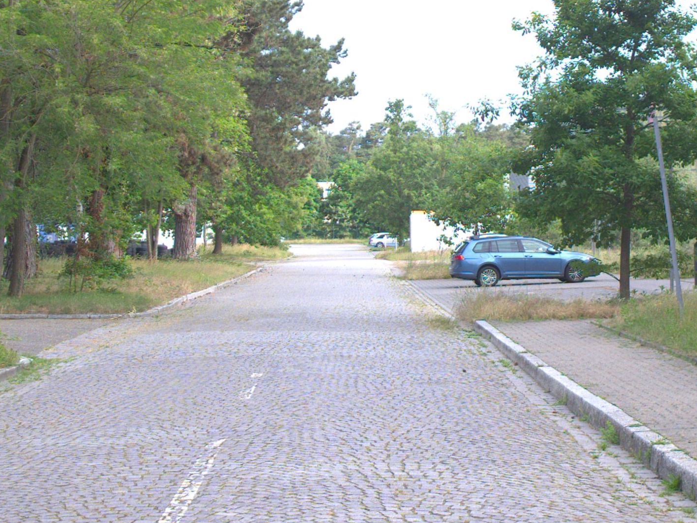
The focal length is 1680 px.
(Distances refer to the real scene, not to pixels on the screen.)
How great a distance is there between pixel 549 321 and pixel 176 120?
11.0 m

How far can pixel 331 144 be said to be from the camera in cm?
7931

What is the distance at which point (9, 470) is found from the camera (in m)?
11.3

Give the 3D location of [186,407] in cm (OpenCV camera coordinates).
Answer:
(-142, 128, 1483)

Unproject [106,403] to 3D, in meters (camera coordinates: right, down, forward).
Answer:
(-2.23, 1.30, 15.53)

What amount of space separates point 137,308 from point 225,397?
17.8 meters

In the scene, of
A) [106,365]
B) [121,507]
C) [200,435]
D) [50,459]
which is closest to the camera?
[121,507]

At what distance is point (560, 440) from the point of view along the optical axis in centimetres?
1320

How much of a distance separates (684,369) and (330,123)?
192 ft

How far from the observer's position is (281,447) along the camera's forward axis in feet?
39.3

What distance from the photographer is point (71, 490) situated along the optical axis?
1024 centimetres

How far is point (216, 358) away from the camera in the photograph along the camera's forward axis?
68.3ft

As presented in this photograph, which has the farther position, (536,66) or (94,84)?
(94,84)

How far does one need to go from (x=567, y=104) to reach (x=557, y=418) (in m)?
13.5

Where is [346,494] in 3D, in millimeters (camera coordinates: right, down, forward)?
(-12, 1360, 9915)

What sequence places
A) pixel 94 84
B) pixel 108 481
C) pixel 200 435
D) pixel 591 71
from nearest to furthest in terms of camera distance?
pixel 108 481 → pixel 200 435 → pixel 591 71 → pixel 94 84

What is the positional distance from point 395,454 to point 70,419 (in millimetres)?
3674

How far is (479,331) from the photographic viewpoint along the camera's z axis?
27293 mm

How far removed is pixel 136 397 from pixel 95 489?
5921 mm

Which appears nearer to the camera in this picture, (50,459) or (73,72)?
(50,459)

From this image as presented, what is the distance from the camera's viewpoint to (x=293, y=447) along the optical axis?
12.0 metres

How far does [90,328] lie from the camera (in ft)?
92.8

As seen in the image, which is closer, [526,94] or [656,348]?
[656,348]
